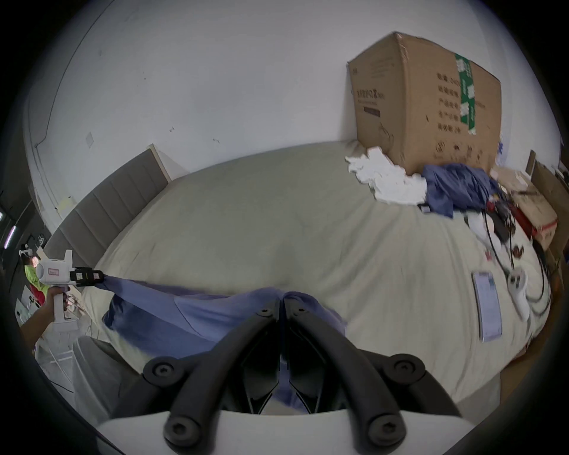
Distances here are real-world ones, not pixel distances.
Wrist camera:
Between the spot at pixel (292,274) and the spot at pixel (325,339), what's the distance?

I'd say 26.0 cm.

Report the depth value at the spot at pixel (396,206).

38.7 cm from the camera.

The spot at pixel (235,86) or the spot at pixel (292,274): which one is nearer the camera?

That would be the spot at pixel (292,274).

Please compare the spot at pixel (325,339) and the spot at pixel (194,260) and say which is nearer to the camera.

The spot at pixel (325,339) is nearer the lens.

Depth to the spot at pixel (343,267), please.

30.1 cm.

